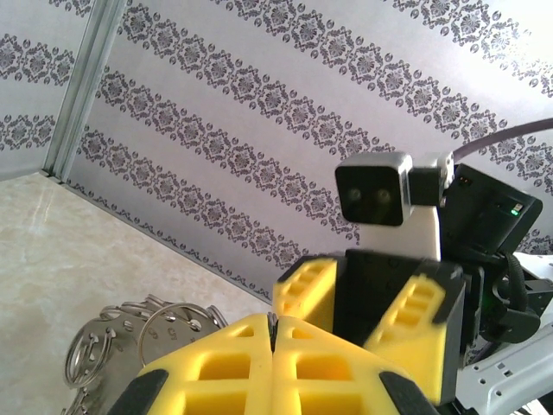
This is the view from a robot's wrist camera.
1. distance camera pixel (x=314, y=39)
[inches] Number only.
24.1
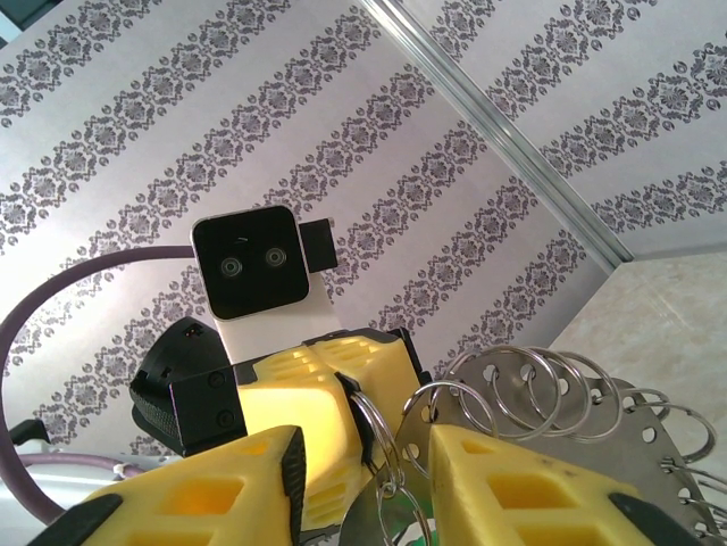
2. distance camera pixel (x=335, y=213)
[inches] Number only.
29.5
